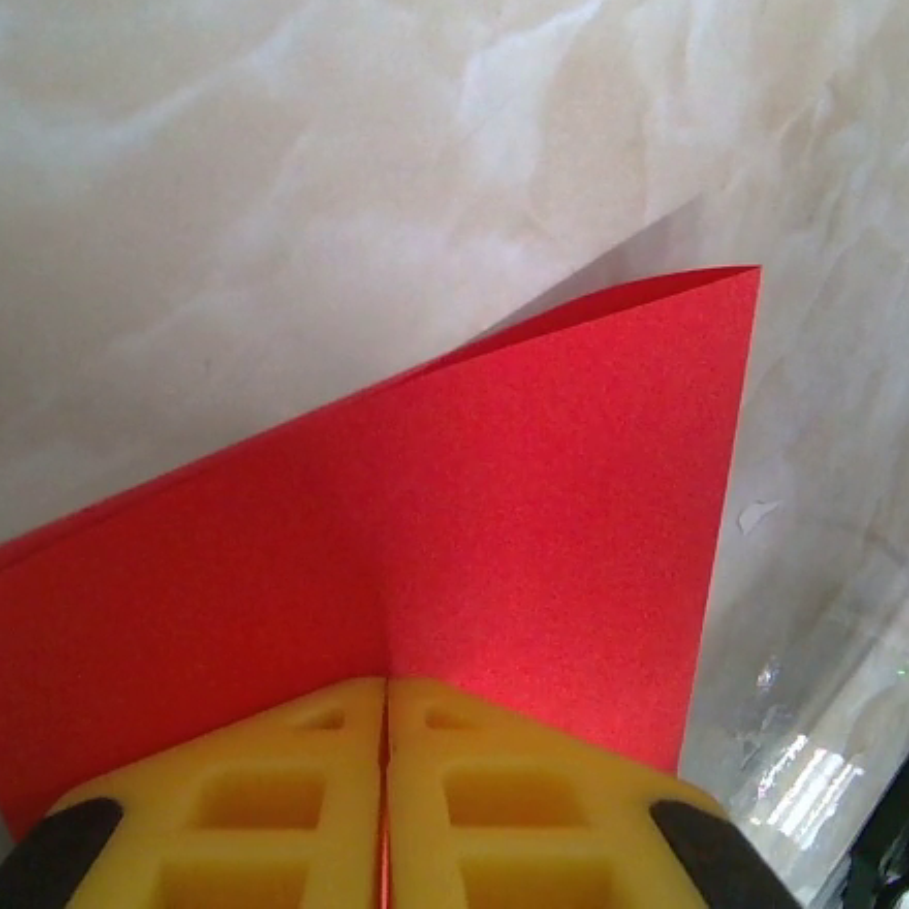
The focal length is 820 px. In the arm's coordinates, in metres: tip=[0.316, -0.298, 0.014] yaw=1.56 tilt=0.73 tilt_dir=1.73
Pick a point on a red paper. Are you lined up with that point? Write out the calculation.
Red paper: at (492, 521)
Where the gripper would land, going straight down: (378, 713)
Error right in the image ≈ 0.015 m
Error up in the image ≈ 0.021 m
Image right, in the arm's axes = (cos(yaw), sin(yaw)) = (cos(1.56), sin(1.56)) = (0.011, 1.000)
Image up, in the arm's axes = (-sin(yaw), cos(yaw)) = (-1.000, 0.011)
Move = error right × image right + error up × image up = 0.015 × (0.011, 1.000) + 0.021 × (-1.000, 0.011) = (-0.021, 0.015) m
New position = tip + move = (0.316, -0.298) + (-0.021, 0.015) = (0.295, -0.283) m
Distance to move = √((-0.021)² + 0.015²) = 0.026 m
Lined up (within 0.02 m)? 0.026 ≥ 0.02, so no
